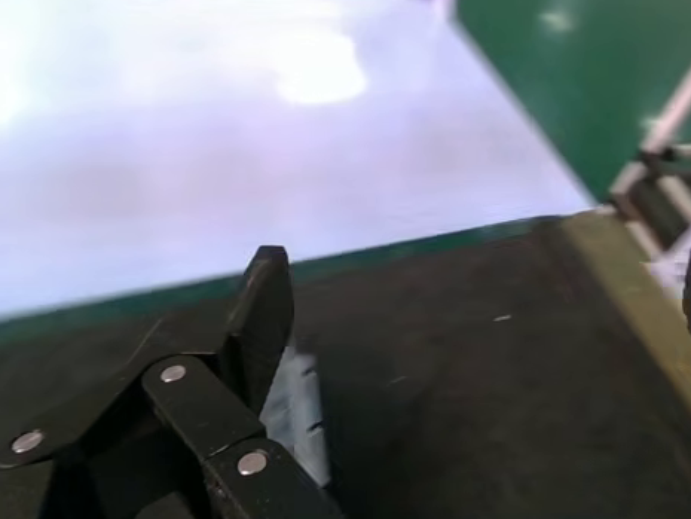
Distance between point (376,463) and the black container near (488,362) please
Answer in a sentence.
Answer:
The vector from point (376,463) to the black container near (488,362) has a length of 76 mm.
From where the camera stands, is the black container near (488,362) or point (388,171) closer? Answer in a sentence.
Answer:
In the comparison between the black container near (488,362) and point (388,171), the closer to the camera is the black container near (488,362).
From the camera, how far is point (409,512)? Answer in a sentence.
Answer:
Relative to the camera, point (409,512) sits at a depth of 261 mm.
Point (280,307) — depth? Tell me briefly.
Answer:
Along the camera's viewing axis, point (280,307) is 152 mm out.
